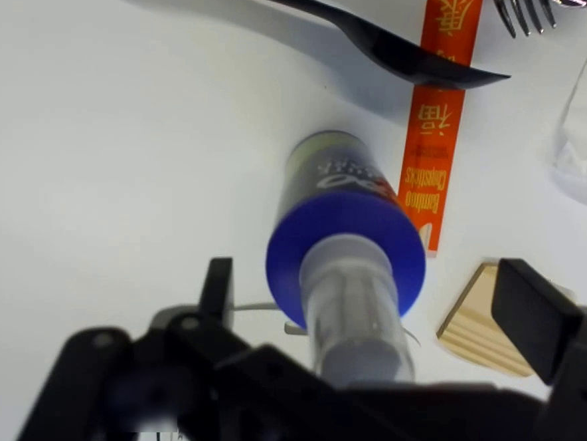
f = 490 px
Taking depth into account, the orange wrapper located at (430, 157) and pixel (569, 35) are 9.2 centimetres apart.
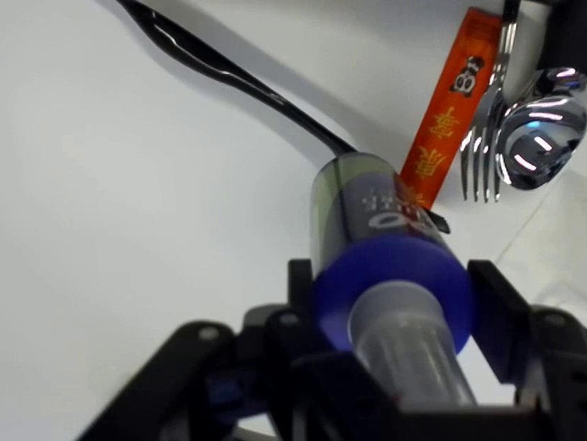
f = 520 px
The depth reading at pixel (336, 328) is 15.3 centimetres.
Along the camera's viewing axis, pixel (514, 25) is 30.2 centimetres out.
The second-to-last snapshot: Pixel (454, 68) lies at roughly 24.6 centimetres from the camera.
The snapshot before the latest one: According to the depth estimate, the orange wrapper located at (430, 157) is 28.7 centimetres from the camera.
